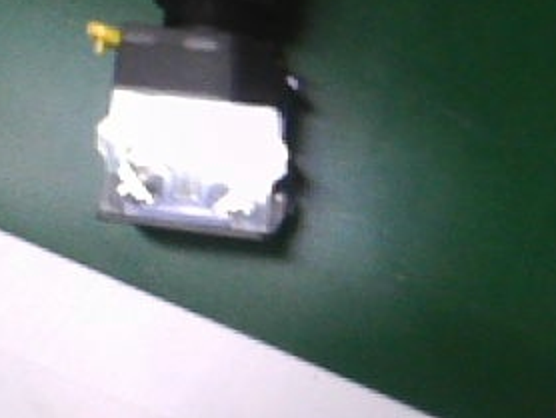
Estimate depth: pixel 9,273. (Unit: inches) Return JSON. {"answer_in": 11.3}
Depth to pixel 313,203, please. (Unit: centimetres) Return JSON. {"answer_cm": 21.3}
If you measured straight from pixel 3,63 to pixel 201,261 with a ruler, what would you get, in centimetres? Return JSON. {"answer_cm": 6.5}
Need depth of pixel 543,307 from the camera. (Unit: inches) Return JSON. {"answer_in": 8.1}
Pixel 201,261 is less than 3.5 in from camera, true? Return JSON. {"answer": false}
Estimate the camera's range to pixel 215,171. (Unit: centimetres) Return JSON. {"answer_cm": 20.1}
